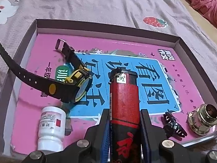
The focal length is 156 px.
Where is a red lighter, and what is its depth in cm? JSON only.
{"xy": [125, 117], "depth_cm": 10.4}
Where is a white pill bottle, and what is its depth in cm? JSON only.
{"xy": [50, 128], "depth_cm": 12.6}
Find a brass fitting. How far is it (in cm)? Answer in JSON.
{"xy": [204, 119], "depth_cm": 18.8}
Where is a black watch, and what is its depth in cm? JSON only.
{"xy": [67, 79], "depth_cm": 15.1}
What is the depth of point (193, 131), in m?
0.20
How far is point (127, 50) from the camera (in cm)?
28.8
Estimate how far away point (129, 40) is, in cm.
30.7
